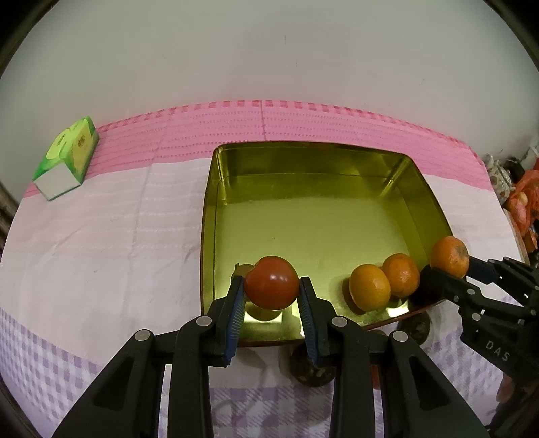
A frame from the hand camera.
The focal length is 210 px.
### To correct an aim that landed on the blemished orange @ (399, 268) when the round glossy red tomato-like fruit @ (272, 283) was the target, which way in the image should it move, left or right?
left

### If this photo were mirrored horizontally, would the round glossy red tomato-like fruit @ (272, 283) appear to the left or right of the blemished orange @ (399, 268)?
right

